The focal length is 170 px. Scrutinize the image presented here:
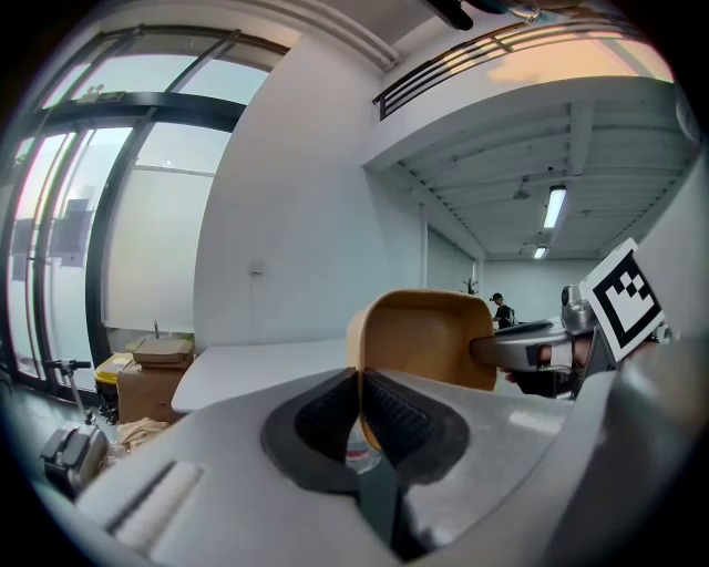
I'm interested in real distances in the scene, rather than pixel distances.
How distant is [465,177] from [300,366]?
2.557 metres

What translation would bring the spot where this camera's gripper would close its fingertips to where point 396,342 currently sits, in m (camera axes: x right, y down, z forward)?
(0.028, 0.000, 0.037)

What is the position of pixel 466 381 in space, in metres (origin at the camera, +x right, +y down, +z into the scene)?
(0.129, 0.112, 0.158)

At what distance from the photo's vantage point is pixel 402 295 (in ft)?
0.446

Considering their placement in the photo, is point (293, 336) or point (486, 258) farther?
point (486, 258)

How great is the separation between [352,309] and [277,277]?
68.4 cm

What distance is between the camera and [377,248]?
5.246 ft

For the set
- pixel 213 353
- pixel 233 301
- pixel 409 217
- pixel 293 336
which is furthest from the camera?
pixel 409 217

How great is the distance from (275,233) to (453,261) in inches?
138.16

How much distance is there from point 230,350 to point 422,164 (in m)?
2.457

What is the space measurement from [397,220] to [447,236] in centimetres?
186.1

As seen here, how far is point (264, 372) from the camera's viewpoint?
2.085 ft

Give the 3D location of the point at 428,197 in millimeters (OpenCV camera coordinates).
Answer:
(981, -1213, 2032)

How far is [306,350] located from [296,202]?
101.3 centimetres

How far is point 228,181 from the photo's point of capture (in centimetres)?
78.6

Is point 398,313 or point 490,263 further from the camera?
point 490,263

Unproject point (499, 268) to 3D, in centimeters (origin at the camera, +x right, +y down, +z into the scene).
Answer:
(443.8, -53.7, 425.9)

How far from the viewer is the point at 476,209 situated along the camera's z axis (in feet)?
7.542

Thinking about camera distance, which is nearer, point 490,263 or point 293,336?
point 293,336

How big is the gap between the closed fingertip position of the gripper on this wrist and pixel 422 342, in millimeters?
77

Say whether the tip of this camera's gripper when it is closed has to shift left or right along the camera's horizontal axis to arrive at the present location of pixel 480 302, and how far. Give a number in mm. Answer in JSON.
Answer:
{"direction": "right", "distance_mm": 124}

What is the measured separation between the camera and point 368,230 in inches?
59.69

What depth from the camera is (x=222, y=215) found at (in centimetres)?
79.3

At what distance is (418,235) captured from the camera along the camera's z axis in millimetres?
2071

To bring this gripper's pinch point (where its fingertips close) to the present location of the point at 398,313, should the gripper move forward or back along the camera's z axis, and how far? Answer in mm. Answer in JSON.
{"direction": "forward", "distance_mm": 42}

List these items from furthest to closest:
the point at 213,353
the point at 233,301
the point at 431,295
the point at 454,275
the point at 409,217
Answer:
the point at 454,275 → the point at 409,217 → the point at 233,301 → the point at 213,353 → the point at 431,295

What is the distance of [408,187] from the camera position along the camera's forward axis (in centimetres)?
180.4
